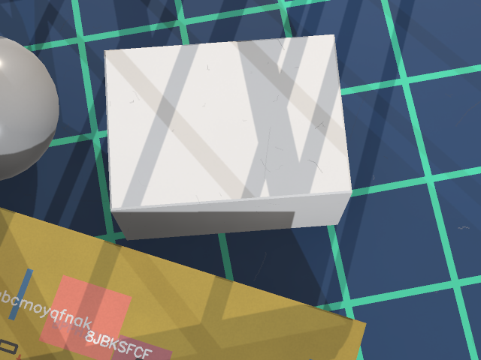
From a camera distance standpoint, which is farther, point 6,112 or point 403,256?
point 403,256

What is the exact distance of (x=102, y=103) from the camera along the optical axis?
17.99 inches

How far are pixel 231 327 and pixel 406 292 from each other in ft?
0.357

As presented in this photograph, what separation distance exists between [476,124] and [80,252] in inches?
8.10

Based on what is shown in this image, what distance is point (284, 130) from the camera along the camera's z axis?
39.0 cm

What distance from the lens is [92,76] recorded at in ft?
1.512

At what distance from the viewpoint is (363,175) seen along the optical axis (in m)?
0.447

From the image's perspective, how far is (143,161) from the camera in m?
0.386

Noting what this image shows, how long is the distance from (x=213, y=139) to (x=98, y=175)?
0.083 meters

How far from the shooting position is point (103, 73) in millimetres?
461

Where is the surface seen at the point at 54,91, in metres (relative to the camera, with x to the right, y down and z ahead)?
(-0.083, -0.040, 0.418)

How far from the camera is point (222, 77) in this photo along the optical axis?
39.6 centimetres

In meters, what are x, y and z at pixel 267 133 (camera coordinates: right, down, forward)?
(0.011, -0.020, 0.389)

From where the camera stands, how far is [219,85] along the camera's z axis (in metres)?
0.395

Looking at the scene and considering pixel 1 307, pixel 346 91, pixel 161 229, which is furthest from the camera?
pixel 346 91

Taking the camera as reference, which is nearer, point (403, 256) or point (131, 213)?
point (131, 213)

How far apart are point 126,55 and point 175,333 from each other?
122 mm
